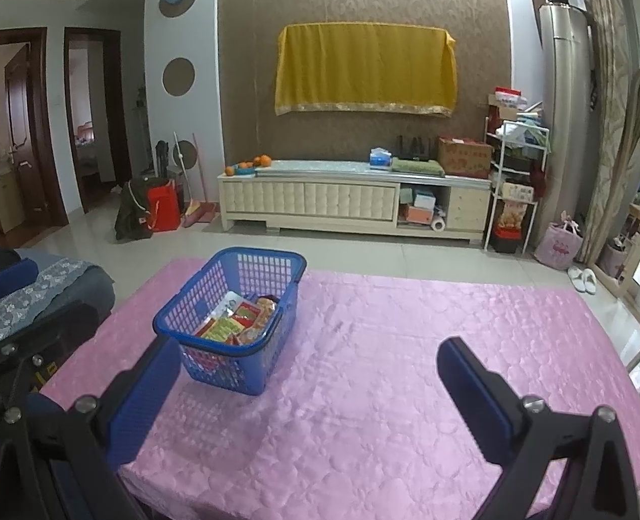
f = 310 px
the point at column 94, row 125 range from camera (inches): 110
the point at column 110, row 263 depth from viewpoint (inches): 64
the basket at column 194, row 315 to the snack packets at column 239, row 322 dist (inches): 3
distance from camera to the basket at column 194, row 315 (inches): 18
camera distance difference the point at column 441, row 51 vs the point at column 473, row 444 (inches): 44
